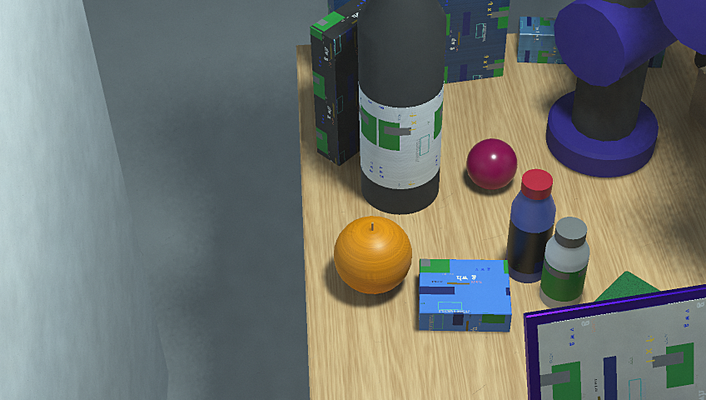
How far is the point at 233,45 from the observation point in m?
2.62

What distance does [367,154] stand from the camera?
47.83 inches

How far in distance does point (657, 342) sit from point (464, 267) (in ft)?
0.87

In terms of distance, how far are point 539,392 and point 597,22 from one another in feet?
1.36

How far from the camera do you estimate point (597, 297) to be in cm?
116.6

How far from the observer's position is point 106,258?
147.4 cm

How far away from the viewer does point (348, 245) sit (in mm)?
1136

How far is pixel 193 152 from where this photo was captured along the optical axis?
2.37 meters

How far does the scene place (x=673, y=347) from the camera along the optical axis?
94.0 cm

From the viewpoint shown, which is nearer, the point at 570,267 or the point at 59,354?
the point at 570,267

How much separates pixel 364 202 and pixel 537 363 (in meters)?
0.39

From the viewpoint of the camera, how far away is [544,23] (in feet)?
4.65

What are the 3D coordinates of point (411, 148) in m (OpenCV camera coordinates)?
(0.061, -0.053, 1.185)

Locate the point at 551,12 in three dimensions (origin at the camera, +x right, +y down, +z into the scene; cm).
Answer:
(46.8, -44.2, 268.5)

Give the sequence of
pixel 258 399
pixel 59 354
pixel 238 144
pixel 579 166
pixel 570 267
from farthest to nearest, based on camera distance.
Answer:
pixel 238 144 → pixel 258 399 → pixel 579 166 → pixel 59 354 → pixel 570 267

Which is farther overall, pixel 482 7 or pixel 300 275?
pixel 300 275

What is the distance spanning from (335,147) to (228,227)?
3.151 feet
